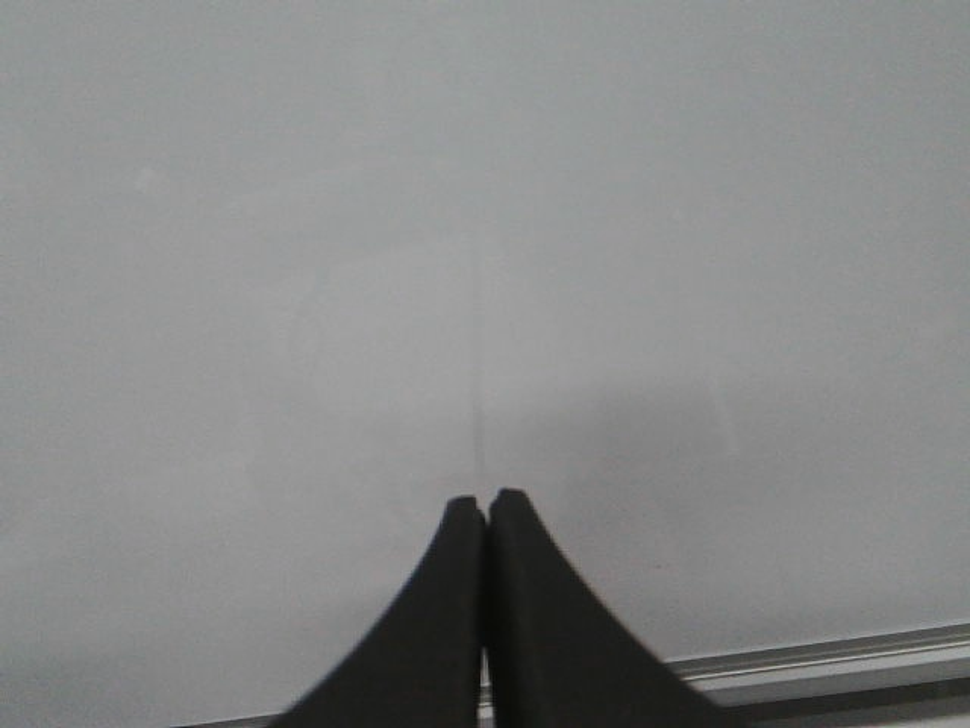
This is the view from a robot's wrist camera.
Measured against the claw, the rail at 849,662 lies right.
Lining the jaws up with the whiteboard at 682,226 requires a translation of 5 centimetres to the right and 3 centimetres up.
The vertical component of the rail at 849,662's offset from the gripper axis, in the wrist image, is 10 centimetres down.
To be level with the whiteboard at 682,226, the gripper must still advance 10 centimetres.
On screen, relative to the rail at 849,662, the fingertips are higher.
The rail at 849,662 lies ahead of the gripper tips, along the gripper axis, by 8 centimetres.
